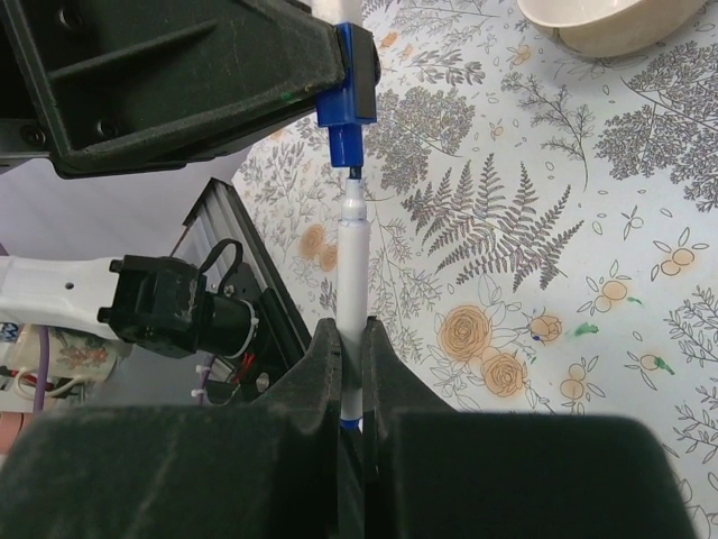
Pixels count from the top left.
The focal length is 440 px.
How far back from the lens is pixel column 485, row 402? Measure in inches. Roughly is fine.
Close to 11 in.
In this image, which is closer: pixel column 256, row 234 or pixel column 2, row 378?
Pixel column 256, row 234 is the nearer one.
Can you tell how far pixel column 691, row 18 is from the camera? Measure in inches. Roughly is fine.
I'd say 10 in.
pixel column 80, row 171 further than 3.6 in from cam
Yep.
Tell me the distance from the viewpoint to pixel column 204, row 226. Measure in inches. Roughly is fine.
Roughly 27 in from the viewpoint.
